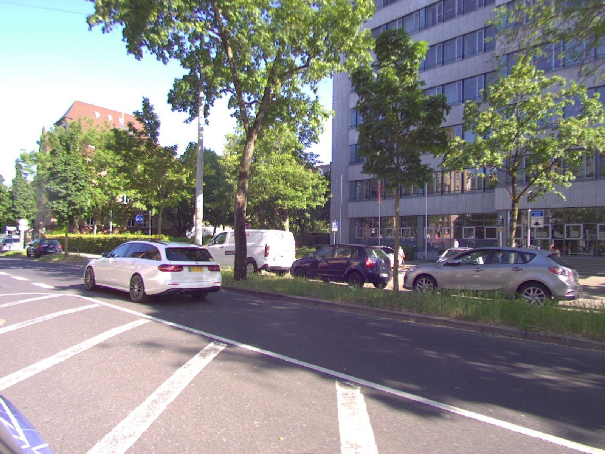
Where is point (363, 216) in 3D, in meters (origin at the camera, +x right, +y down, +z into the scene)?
(6.21, -0.99, 37.95)

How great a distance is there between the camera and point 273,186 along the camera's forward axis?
29090mm

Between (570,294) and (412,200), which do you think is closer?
(570,294)

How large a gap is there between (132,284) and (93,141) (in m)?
40.3

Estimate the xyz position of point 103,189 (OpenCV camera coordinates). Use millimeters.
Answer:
(-25958, -4712, 49653)

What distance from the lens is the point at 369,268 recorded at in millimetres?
11639

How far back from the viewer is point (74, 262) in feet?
80.4

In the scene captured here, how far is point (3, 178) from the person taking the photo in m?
41.4

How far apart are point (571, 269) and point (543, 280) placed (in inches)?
24.7

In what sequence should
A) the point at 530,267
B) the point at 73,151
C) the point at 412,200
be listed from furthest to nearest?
the point at 412,200 → the point at 73,151 → the point at 530,267

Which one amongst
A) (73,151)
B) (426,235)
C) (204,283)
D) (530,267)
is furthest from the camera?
(426,235)

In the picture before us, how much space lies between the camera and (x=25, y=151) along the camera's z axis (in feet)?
135

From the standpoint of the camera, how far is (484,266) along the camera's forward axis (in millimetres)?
9414

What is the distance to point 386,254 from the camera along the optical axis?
12.6 meters

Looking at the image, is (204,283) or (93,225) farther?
(93,225)

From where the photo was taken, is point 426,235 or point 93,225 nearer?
point 426,235

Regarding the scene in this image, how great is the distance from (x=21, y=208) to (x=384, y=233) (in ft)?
108

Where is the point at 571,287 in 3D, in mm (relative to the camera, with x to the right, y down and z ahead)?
(5997, 1305, 8313)

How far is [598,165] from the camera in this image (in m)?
23.7

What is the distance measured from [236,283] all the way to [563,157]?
16777 millimetres

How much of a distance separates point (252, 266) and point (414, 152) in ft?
28.6

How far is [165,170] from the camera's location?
19056 mm

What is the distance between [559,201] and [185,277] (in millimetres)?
26020
